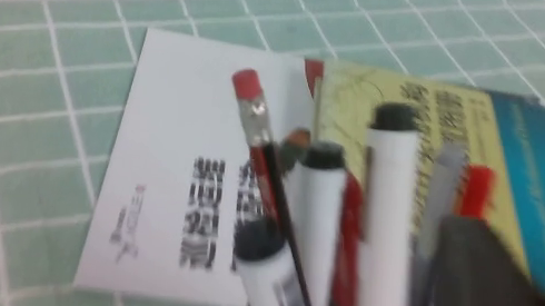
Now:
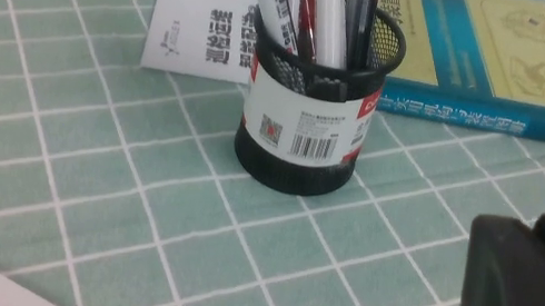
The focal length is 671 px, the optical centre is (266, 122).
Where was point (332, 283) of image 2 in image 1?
out of view
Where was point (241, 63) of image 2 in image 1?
[234, 267]
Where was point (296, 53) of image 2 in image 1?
out of view
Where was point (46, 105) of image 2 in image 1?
out of view
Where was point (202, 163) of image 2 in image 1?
out of view
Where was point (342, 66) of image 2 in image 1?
out of view
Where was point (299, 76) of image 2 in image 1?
out of view
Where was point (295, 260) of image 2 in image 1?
out of view
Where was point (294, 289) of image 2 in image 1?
out of view
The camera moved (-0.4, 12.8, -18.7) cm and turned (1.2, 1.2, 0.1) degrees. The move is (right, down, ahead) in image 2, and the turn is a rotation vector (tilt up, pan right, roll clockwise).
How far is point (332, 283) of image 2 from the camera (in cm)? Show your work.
Match in image 1: out of view, so can't triangulate
Depth by eye ≈ 38.8 cm
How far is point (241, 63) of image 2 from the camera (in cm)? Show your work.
Match in image 1: (234, 267)
Lens distortion: small
Without the rotation = (234, 267) rotated by (-1.2, -1.2, -0.1) degrees = (220, 282)
Disparity in y = 282 − 63 = 219 px
Pixels from centre = 282 − 122 = 160 px
Depth = (focal length × move down − pixels from centre × move ahead) / disparity = (671 × 12.8 − 160 × (-18.7)) / 219 = (8588.8 − (-2992)) / 219 = 11580.8 / 219 = 52.9 cm
